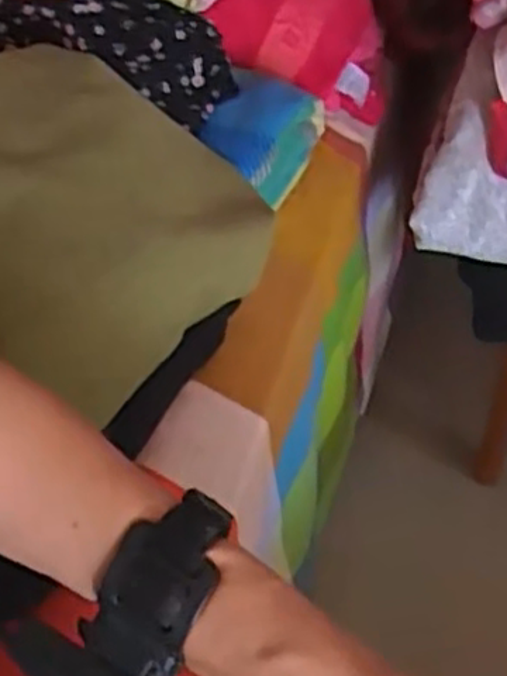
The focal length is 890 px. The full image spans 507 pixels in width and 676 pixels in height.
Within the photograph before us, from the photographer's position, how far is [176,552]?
0.33 meters

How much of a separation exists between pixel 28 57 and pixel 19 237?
0.20 m

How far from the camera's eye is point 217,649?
1.064ft

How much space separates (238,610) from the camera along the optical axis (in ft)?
1.05

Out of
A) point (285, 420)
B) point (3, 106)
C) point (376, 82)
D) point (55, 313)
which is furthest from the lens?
point (376, 82)

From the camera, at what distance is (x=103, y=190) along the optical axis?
52.8cm

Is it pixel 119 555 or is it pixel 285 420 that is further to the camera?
pixel 285 420

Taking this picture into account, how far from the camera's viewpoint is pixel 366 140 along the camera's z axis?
0.87 metres

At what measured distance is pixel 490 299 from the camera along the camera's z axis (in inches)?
32.22

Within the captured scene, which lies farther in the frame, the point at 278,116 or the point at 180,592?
the point at 278,116

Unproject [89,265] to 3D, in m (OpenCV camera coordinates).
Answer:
(-0.094, -0.042, 0.507)

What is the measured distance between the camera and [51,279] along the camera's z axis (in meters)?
0.50

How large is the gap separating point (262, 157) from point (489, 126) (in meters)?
0.20

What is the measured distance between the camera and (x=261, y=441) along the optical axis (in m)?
0.67

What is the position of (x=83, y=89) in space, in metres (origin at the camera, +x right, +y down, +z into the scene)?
(-0.119, -0.175, 0.605)

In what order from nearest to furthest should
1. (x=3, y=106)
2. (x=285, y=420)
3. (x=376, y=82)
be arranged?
(x=3, y=106)
(x=285, y=420)
(x=376, y=82)

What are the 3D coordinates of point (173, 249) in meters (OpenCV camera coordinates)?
(-0.049, -0.054, 0.540)

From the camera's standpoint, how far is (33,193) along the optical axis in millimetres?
511

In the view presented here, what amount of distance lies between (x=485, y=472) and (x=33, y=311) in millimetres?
849

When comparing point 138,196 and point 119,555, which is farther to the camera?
point 138,196

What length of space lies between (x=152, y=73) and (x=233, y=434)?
0.30 metres

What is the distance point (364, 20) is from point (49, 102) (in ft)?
1.32

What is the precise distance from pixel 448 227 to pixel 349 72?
182 mm
